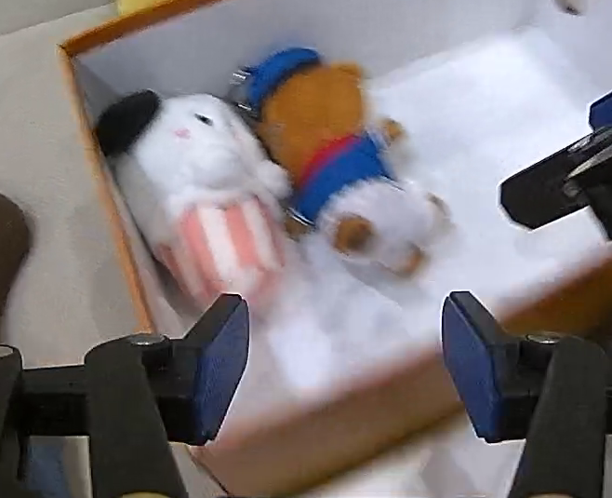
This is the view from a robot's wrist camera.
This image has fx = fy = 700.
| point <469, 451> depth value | 29.5 centimetres. |
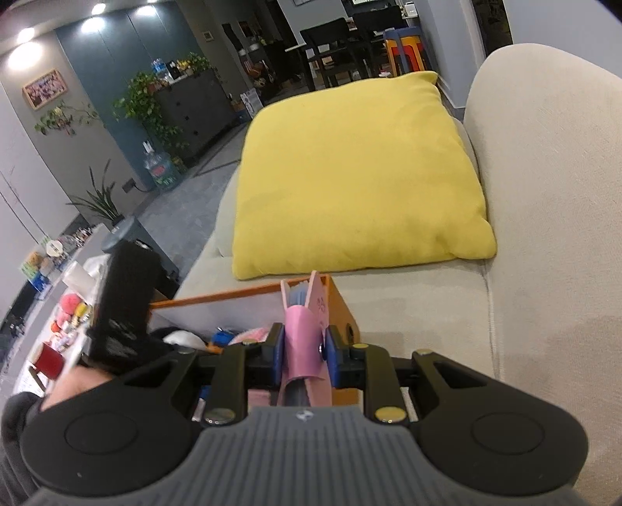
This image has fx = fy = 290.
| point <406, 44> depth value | 160.7 centimetres. |
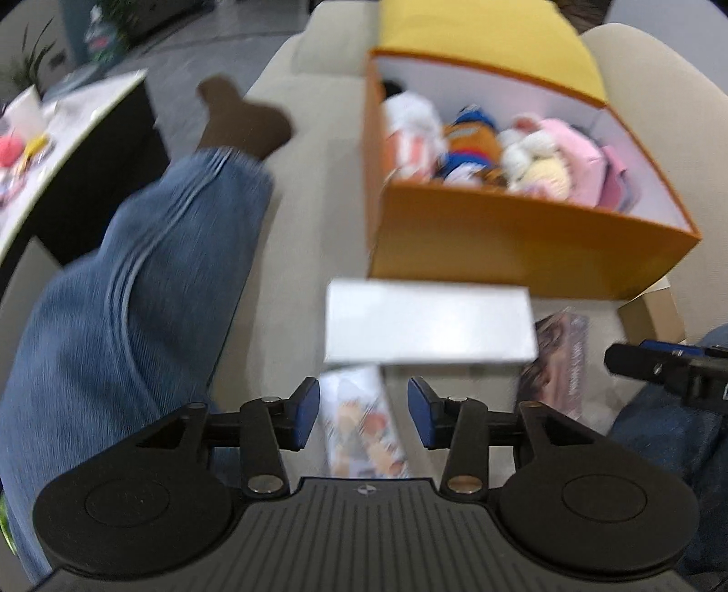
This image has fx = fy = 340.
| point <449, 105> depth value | 31.3 centimetres. |
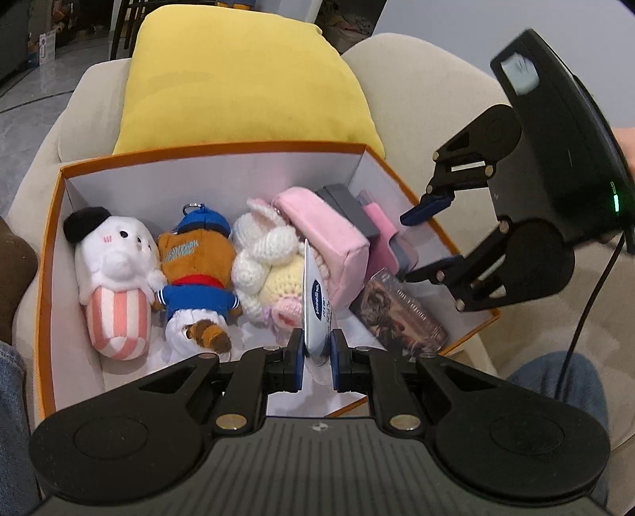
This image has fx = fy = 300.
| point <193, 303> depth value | 20.0 centimetres. |
